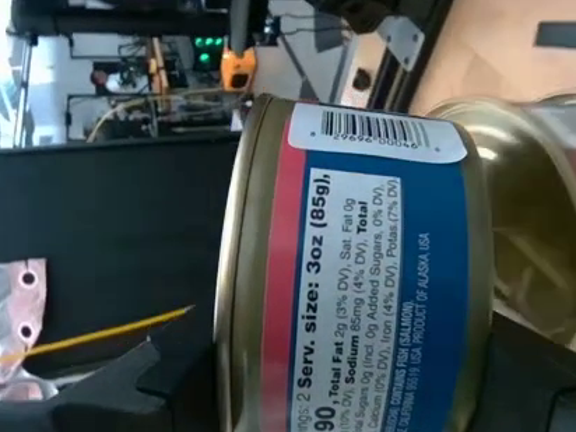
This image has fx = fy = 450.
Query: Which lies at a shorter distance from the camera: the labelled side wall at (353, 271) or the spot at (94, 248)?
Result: The labelled side wall at (353, 271)
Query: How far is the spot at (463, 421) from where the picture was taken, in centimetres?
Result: 7.9 cm
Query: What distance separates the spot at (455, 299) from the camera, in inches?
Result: 2.9 in
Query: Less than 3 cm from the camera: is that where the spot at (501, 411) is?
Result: No
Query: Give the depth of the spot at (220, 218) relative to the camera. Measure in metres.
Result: 1.782 m
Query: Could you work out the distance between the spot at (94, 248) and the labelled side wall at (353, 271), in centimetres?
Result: 171.3 cm
